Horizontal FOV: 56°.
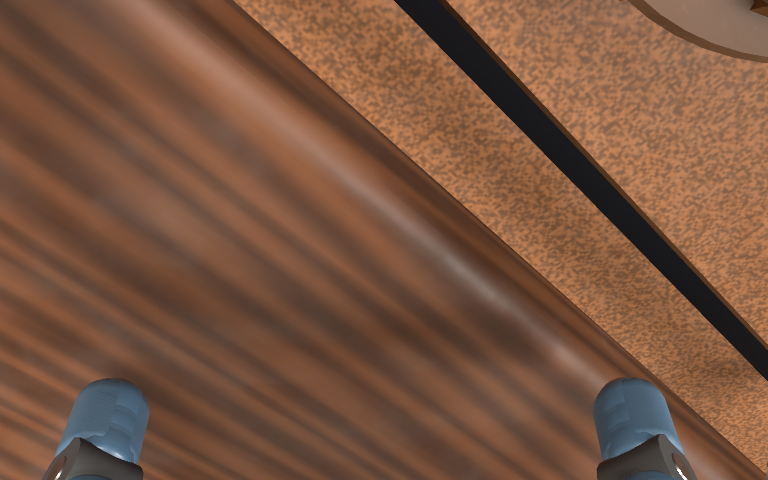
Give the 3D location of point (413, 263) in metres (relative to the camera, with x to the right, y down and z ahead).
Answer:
(0.009, 0.007, 0.220)

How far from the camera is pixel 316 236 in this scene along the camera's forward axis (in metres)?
0.213

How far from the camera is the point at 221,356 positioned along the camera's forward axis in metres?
0.245

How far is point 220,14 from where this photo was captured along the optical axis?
0.190 m

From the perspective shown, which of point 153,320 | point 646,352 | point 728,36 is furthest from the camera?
point 646,352

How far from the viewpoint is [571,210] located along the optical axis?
45.35 inches

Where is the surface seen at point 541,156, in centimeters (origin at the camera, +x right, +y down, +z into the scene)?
(23.8, -12.6, 108.8)

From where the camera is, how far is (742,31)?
0.678 meters

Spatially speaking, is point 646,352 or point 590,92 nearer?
point 590,92

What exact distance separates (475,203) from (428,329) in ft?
3.006

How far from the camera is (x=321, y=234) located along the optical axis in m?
0.213

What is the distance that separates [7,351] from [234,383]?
2.99 inches

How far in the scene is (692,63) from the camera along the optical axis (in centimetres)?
99.8

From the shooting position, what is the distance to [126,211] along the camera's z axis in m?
0.206

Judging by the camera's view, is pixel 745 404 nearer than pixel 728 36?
No

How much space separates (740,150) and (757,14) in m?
0.466

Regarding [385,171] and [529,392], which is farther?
[529,392]

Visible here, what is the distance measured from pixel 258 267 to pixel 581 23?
0.852 metres

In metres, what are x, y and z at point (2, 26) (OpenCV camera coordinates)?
(-0.091, -0.051, 0.172)

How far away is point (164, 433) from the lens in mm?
270

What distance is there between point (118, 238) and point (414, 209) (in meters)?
0.088

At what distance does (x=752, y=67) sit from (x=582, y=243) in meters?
0.362

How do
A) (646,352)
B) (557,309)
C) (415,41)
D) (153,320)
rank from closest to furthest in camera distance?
(153,320) < (557,309) < (415,41) < (646,352)
